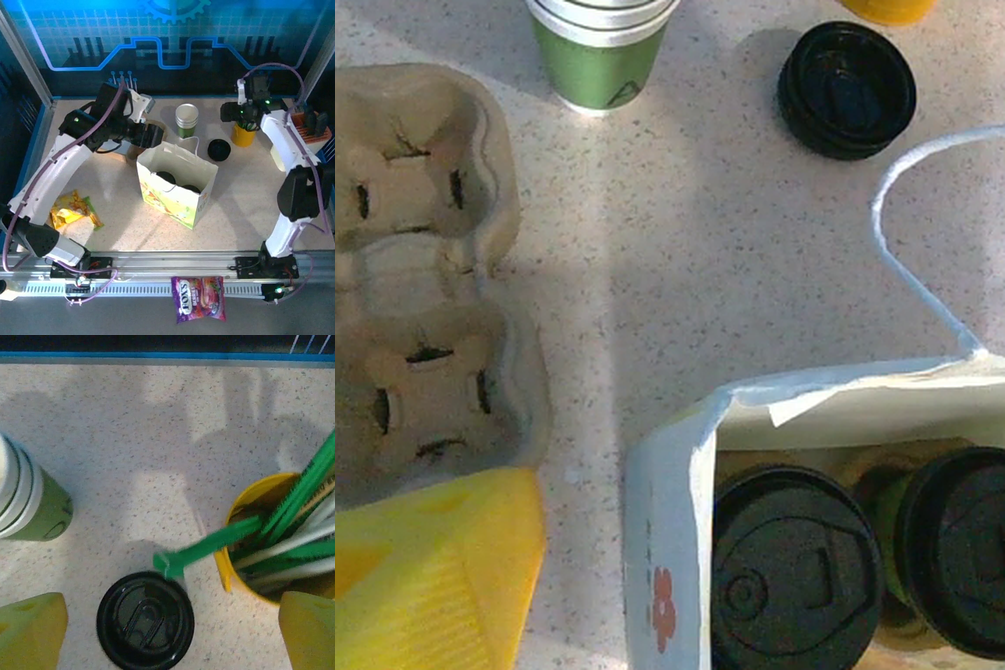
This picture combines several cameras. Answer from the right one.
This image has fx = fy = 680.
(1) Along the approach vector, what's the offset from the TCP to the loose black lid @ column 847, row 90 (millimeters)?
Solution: 395 mm
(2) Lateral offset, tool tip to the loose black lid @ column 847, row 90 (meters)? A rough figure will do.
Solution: right: 0.04 m
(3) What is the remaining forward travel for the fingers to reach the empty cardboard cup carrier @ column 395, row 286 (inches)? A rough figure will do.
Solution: 8 in
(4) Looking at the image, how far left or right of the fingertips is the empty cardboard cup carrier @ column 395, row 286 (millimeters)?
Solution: left: 172 mm
